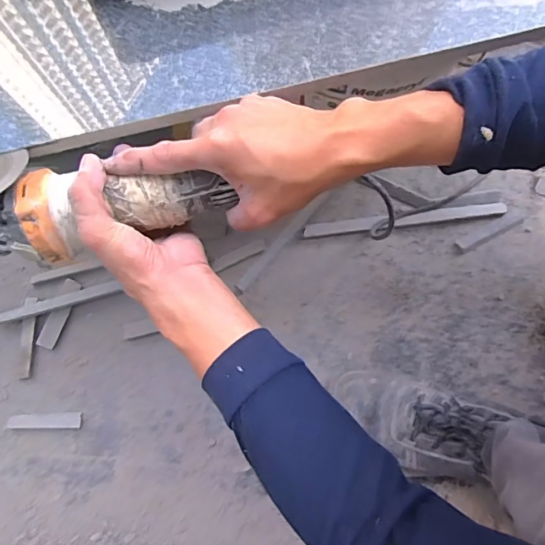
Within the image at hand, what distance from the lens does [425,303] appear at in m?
0.66

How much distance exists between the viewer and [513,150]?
29.3 cm

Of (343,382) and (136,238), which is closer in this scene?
(136,238)

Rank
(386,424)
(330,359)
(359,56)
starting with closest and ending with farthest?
(359,56) < (386,424) < (330,359)

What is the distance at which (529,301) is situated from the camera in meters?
0.66

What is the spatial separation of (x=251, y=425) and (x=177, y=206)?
7.08 inches

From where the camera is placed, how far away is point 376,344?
65.1 centimetres

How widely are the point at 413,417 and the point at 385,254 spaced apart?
243 millimetres

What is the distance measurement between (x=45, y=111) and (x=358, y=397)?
0.46m

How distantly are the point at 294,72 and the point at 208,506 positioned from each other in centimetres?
55.2

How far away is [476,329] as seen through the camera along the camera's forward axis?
2.145ft

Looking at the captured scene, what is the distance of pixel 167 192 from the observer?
349 mm

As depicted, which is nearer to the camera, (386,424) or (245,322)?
(245,322)

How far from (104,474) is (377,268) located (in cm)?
49.1

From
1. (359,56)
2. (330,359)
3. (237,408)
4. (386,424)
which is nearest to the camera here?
(237,408)

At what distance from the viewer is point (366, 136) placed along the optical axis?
0.988 feet

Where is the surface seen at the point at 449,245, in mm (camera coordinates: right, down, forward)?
(274, -42, 684)

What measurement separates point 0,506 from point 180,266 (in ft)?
1.69

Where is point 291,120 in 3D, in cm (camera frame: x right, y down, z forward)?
(1.4, -11.1, 32.3)

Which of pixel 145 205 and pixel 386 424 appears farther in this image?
pixel 386 424

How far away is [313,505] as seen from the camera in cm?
30.2

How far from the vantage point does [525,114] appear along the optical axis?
273mm

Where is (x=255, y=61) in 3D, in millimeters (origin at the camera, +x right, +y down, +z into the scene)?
(-14, -176, 369)
